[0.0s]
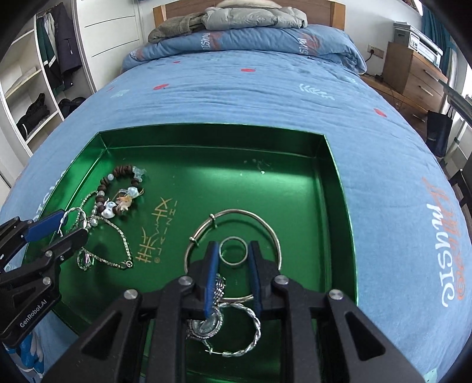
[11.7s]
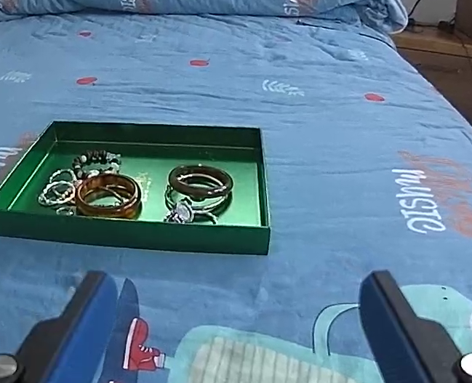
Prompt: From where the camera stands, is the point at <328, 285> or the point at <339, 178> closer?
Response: The point at <328, 285>

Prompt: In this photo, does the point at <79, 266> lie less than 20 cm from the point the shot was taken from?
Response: No

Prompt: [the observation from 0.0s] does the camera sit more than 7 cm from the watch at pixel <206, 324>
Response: Yes

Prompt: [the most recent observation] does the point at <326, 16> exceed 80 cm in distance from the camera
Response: Yes

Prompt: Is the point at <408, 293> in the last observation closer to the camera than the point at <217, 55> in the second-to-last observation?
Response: Yes

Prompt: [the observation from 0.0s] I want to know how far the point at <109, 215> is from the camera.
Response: About 14.1 cm

